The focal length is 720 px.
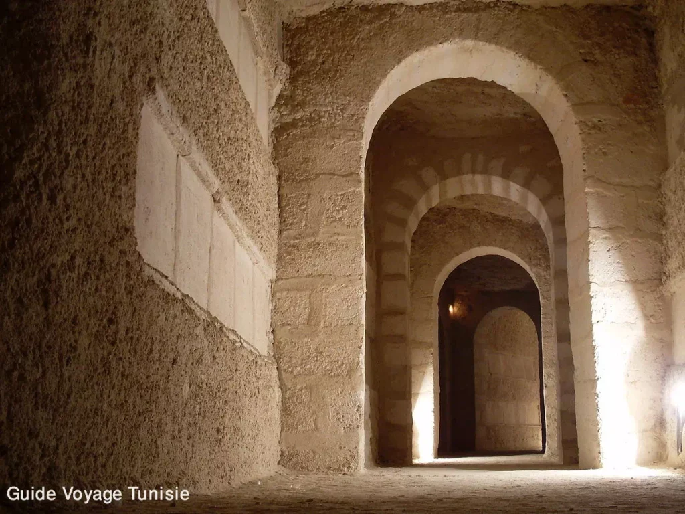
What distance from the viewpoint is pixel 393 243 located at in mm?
6379

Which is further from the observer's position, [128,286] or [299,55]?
[299,55]

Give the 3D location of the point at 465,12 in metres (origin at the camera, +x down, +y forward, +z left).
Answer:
(-1.41, 4.13, -0.71)

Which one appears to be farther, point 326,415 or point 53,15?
point 326,415

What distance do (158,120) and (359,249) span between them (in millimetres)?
1931

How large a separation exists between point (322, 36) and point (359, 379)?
78.4 inches

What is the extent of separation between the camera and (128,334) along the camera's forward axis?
1728mm

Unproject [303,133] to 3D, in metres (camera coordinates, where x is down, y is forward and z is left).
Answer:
(-0.69, 4.02, 0.22)

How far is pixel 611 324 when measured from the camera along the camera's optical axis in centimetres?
372

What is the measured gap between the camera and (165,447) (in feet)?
6.39

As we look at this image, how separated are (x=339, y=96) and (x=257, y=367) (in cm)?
167

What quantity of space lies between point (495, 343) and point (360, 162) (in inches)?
388

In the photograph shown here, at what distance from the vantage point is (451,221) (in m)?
8.25

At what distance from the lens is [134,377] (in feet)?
5.75

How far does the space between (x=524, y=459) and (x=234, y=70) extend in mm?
6202

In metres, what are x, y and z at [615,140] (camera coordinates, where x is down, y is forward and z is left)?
(-0.64, 3.94, -1.51)

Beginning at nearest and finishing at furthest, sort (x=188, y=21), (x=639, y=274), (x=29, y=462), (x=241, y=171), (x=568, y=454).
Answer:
(x=29, y=462)
(x=188, y=21)
(x=241, y=171)
(x=639, y=274)
(x=568, y=454)

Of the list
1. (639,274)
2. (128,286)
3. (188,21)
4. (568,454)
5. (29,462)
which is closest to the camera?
(29,462)

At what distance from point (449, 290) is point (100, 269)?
11526mm

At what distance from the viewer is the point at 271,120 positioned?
4.04 meters

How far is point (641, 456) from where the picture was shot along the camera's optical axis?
3594mm

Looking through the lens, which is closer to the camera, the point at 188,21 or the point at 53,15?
the point at 53,15

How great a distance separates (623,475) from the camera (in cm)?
318
